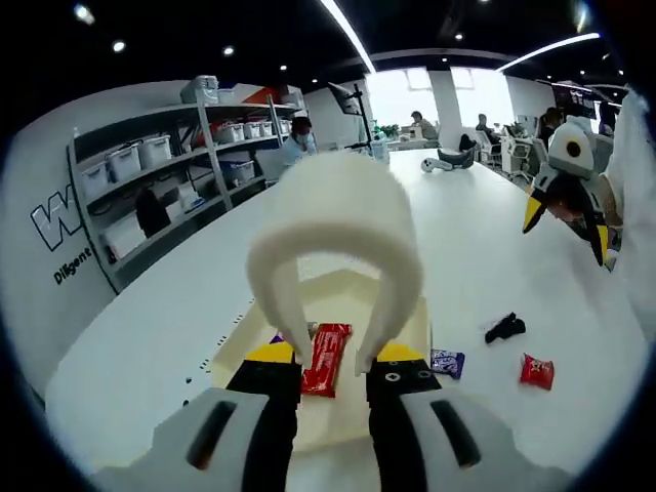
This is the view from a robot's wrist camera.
* **distance from camera to pixel column 438, row 260:** 1 foot
* **further back: pixel column 286, row 113 or pixel column 222, row 95:** Pixel column 286, row 113
* **distant one of pixel column 374, row 99, pixel column 331, row 416:** Pixel column 374, row 99
* **pixel column 331, row 416–pixel column 222, row 95 distance:** 10 feet
* **far object pixel column 240, row 105 vs pixel column 407, row 88:** Pixel column 407, row 88
* **real distance pixel column 286, row 113 to pixel column 240, row 105:** 5 feet
* **measured distance pixel column 407, row 88 to pixel column 438, row 260:** 18 feet
